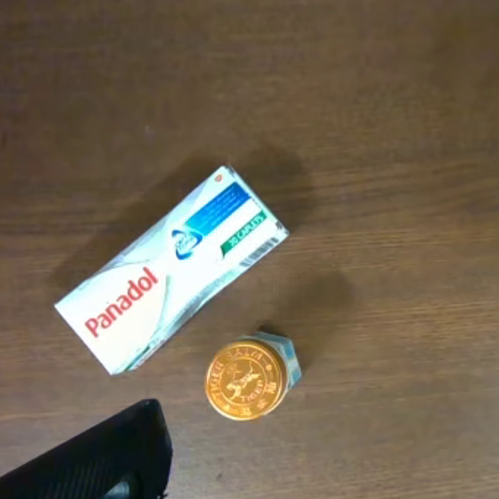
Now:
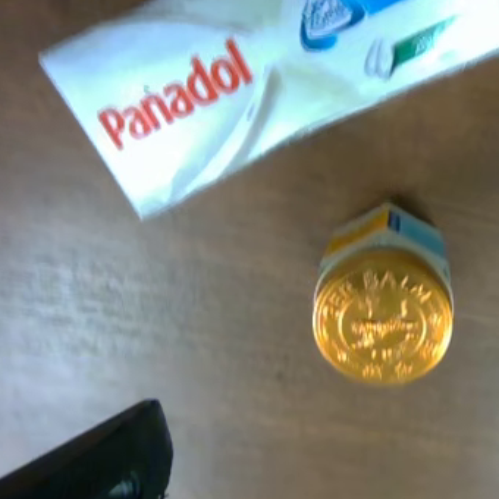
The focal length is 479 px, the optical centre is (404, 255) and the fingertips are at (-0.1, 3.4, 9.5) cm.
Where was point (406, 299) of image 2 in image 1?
[250, 360]
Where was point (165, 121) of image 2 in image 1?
[118, 314]
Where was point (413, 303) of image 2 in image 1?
[254, 361]
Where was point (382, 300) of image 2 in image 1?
[238, 365]
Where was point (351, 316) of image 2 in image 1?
[225, 380]
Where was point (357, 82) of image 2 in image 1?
[211, 268]
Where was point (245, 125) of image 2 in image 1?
[160, 303]
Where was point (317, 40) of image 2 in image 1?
[184, 254]
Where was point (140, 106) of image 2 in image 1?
[105, 312]
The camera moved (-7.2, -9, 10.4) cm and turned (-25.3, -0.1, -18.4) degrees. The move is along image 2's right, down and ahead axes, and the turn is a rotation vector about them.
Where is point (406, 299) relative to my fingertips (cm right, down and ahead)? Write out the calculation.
Same point in image 1: (250, 360)
Lens distortion: small
With the camera's turn undone = (250, 360) rotated by (25.3, 0.1, 18.4) degrees = (256, 93)
Parallax in y = 93 - 299 = -206 px
Pixels from centre = 93 - 255 = -162 px
Depth = (focal length · move down - pixels from centre · move ahead) / parallax = (479 · (-9) - (-162) · 10.4) / (-206) = (-4311 - (-1684.8)) / (-206) = -2626.2 / (-206) = 12.7 cm
Right of the camera = (x - centre x) · depth / focal length = (406 - 404) · 12.7 / 479 = 0.1 cm
Down from the camera = (y - centre y) · depth / focal length = (299 - 255) · 12.7 / 479 = 1.2 cm
Offset = (right, down, depth) - fingertips = (0.1, 1.2, 12.7) - (-0.1, 3.4, 9.5) = (0.2, -2.2, 3.2) cm
Would the fingertips close on that exact spot? no
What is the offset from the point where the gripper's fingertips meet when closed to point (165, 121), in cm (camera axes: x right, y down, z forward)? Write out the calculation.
Same point in image 1: (118, 314)
Lens distortion: small
With the camera's turn undone = (118, 314) rotated by (25.3, 0.1, 18.4) degrees = (125, -5)
Parallax in y = -5 - 121 = -126 px
Pixels from centre = -5 - 255 = -260 px
Depth = (focal length · move down - pixels from centre · move ahead) / parallax = (479 · (-9) - (-260) · 10.4) / (-126) = (-4311 - (-2704)) / (-126) = -1607 / (-126) = 12.8 cm
Right of the camera = (x - centre x) · depth / focal length = (165 - 404) · 12.8 / 479 = -6.4 cm
Down from the camera = (y - centre y) · depth / focal length = (121 - 255) · 12.8 / 479 = -3.6 cm
Offset = (right, down, depth) - fingertips = (-6.4, -3.6, 12.8) - (-0.1, 3.4, 9.5) = (-6.3, -7.0, 3.3) cm
Would the fingertips close on that exact spot? no
